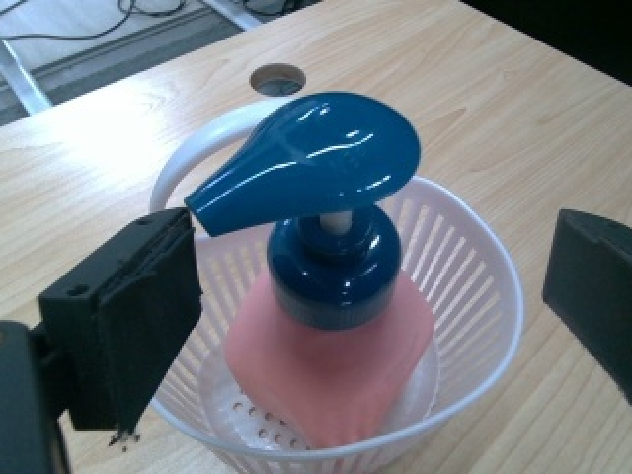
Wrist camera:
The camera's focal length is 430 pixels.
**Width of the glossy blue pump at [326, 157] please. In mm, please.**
The width of the glossy blue pump at [326, 157] is 20 mm.

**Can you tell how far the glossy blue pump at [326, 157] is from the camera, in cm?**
From where the picture was taken, the glossy blue pump at [326, 157] is about 7.7 cm away.

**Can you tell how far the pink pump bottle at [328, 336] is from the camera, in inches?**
The pink pump bottle at [328, 336] sits 4.8 in from the camera.

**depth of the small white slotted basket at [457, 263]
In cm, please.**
Along the camera's viewing axis, the small white slotted basket at [457, 263] is 18.8 cm out.

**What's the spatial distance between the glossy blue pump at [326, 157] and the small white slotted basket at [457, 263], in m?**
A string stretched from the glossy blue pump at [326, 157] to the small white slotted basket at [457, 263] would measure 0.125 m.

